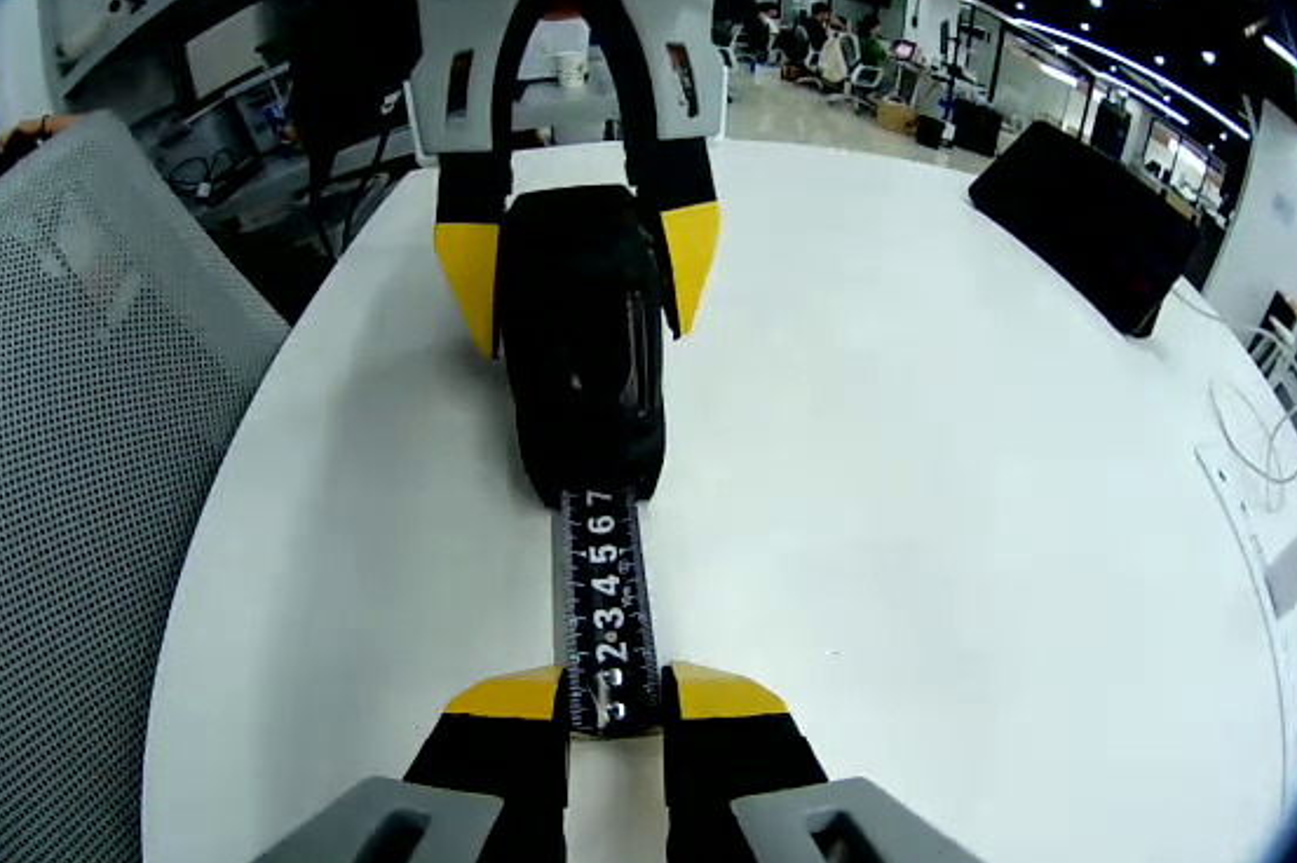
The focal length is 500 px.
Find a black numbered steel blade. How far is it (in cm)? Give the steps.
Location: (606, 596)
Opposite edges: (564, 616), (648, 609)
Apparent size = √((648 - 564)² + (616 - 609)²) = 84 px
Physical size ≈ 2.3 cm
Depth = focal length × physical size / apparent size = 500 × 2.3 / 84 = 13.7 cm
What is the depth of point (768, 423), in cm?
18.4
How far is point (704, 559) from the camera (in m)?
0.149
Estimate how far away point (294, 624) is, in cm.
13.6
